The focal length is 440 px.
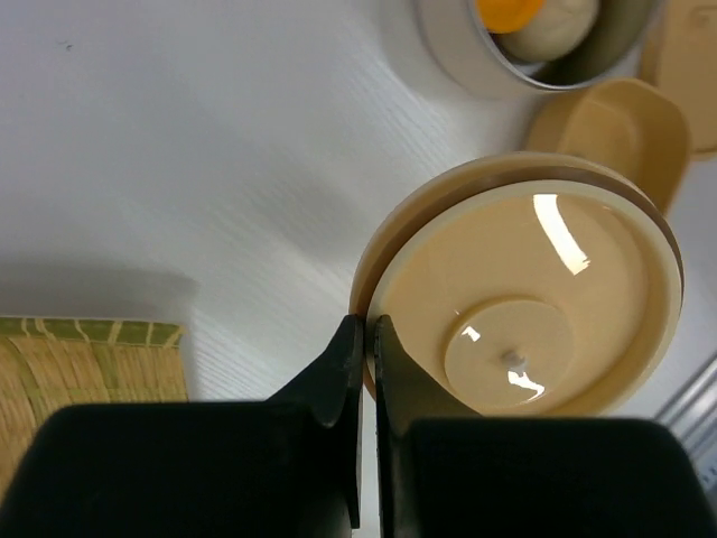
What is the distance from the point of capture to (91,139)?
22.6 centimetres

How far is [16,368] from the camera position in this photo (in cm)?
23.4

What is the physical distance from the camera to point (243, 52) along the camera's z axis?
0.23 meters

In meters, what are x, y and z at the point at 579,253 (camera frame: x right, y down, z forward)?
(0.068, -0.005, 0.138)

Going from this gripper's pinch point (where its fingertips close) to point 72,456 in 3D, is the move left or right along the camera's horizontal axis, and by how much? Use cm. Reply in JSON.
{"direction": "left", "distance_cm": 2.3}

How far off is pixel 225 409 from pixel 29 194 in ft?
0.84

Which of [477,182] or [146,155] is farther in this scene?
[146,155]

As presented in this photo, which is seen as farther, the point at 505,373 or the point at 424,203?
the point at 505,373

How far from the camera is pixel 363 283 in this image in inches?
5.31

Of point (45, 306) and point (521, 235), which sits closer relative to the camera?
point (521, 235)

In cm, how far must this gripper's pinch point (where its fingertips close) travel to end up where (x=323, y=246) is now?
13.3

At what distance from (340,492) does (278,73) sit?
0.760 ft

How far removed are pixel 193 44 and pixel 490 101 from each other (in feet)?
0.58

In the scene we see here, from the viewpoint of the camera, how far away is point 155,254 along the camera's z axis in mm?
250

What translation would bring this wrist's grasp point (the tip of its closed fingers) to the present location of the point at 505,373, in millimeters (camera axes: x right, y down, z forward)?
(49, 17, 3)

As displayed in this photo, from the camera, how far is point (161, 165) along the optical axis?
238mm

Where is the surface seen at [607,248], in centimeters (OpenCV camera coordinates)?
(7.7, -0.7, 13.8)

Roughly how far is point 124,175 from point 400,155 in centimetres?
15.8

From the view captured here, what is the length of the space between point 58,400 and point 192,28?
8.56 inches

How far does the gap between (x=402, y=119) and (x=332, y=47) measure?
0.06 m

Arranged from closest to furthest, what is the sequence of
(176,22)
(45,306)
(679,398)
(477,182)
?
(477,182) → (176,22) → (45,306) → (679,398)

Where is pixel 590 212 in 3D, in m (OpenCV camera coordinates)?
(0.068, -0.017, 0.131)

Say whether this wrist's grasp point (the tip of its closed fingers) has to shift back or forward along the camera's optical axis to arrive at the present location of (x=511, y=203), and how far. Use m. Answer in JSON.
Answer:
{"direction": "back", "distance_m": 0.021}

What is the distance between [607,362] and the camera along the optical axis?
0.519 feet

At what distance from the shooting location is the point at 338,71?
0.816ft

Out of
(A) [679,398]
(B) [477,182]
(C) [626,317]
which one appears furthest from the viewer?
(A) [679,398]

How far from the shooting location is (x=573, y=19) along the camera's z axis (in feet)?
0.78
